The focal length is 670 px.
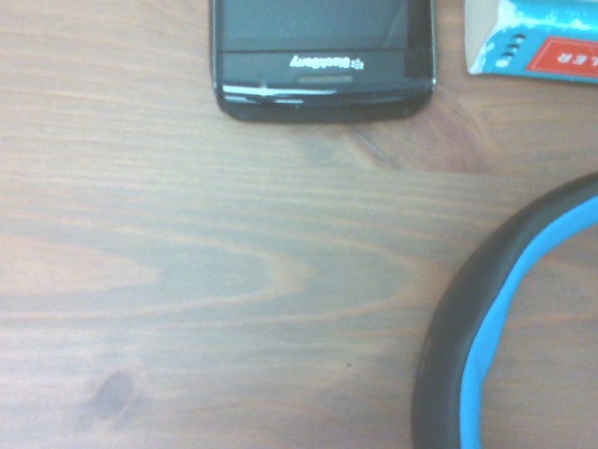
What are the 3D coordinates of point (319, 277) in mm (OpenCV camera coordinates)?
(6, 14, 181)

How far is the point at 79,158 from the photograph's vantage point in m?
0.18

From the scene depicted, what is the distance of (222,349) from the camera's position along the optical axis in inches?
7.01

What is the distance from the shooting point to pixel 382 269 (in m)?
0.18

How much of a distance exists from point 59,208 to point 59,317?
29 mm

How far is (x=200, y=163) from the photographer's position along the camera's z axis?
0.18 m

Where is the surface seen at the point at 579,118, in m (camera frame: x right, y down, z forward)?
(0.077, -0.029, 0.189)

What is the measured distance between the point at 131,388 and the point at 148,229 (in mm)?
42

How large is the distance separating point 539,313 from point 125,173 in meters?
0.12

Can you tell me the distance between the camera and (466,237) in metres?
0.18

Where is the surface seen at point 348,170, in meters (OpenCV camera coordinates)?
(0.014, -0.015, 0.185)

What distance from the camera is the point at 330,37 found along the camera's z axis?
6.92 inches

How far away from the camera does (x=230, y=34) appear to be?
17.5 centimetres

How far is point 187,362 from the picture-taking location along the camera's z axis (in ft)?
0.58

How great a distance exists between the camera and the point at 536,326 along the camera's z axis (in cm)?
18.2

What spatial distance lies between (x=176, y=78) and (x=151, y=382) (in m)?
0.08

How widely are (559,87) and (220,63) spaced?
94mm

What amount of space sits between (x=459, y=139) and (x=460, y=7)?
3.8cm
